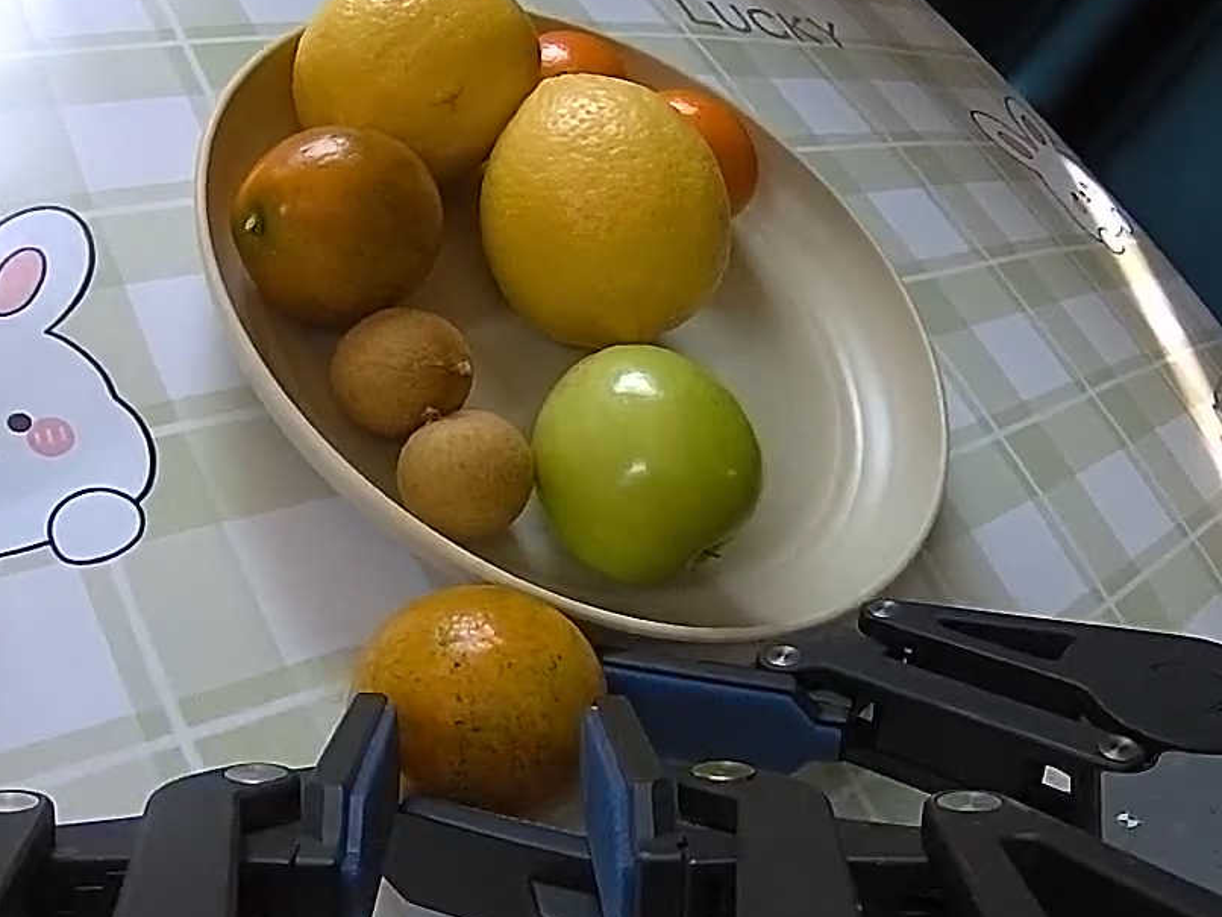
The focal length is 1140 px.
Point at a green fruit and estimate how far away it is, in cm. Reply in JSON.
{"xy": [645, 447], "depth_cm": 20.7}
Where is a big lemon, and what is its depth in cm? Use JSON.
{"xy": [602, 194], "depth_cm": 22.5}
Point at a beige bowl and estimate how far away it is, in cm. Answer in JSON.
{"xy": [813, 331], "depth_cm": 30.4}
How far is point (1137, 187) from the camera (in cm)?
52.2
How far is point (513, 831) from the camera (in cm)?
13.8
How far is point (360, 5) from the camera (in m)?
0.24
